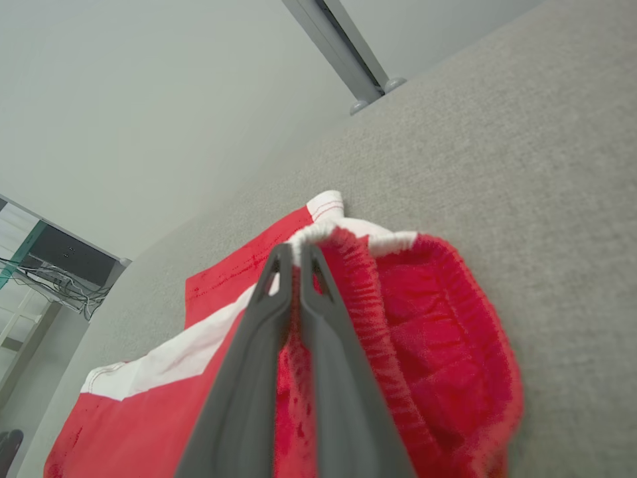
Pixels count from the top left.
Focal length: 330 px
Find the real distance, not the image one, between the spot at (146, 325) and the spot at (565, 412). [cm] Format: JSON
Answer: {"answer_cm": 34.4}
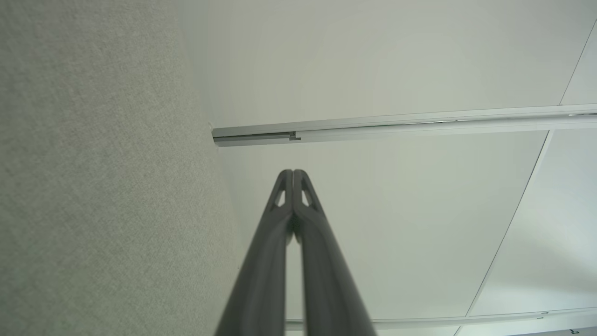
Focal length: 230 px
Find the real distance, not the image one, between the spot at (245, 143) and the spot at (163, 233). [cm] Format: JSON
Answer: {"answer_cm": 48.5}
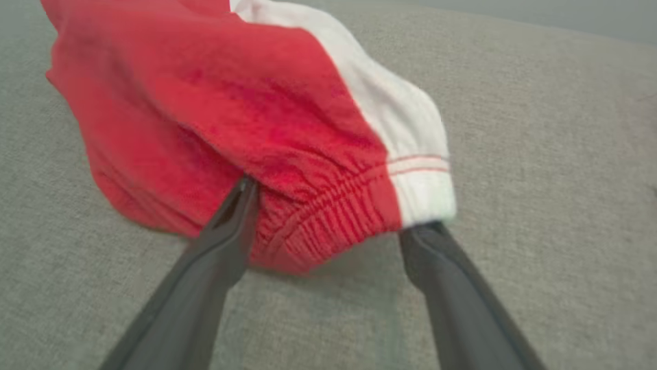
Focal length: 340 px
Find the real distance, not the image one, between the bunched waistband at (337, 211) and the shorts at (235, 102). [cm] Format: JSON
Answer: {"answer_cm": 5.0}
